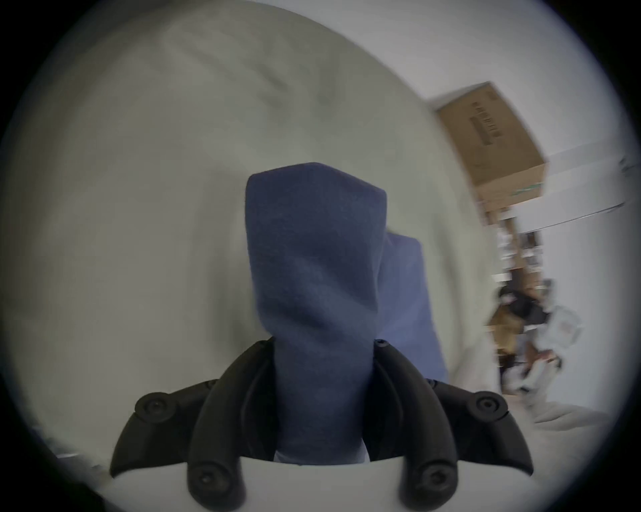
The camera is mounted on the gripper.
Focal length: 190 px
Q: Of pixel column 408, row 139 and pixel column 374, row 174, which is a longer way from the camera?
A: Pixel column 408, row 139 lies farther out.
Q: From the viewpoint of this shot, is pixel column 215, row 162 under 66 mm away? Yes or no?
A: no
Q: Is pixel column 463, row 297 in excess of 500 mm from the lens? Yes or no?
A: no
